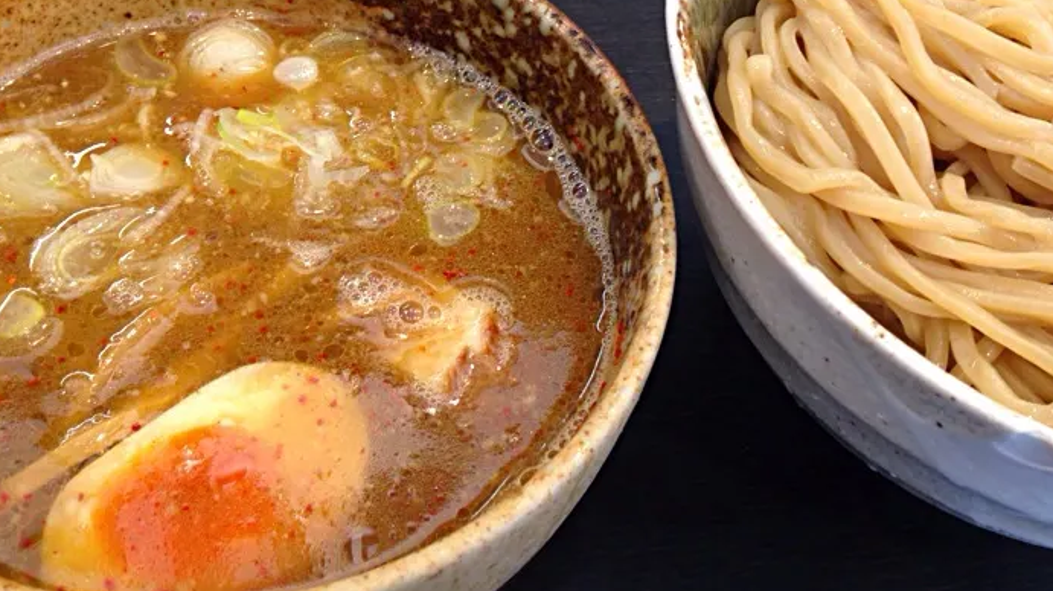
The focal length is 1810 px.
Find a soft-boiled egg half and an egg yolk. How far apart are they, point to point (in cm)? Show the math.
Soft-boiled egg half: at (215, 491), depth ≈ 27.7 cm
Egg yolk: at (203, 521), depth ≈ 27.2 cm
Offset in the image plane ≈ 0.4 cm
Depth offset = 27.7 - 27.2 = 0.5 cm
Straight-line distance = sqrt(offset in the image plane^2 + depth offset^2) = sqrt(0.4^2 + 0.5^2) = 0.6 cm
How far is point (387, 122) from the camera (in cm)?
34.1
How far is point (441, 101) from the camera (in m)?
0.34
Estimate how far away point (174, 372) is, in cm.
29.7
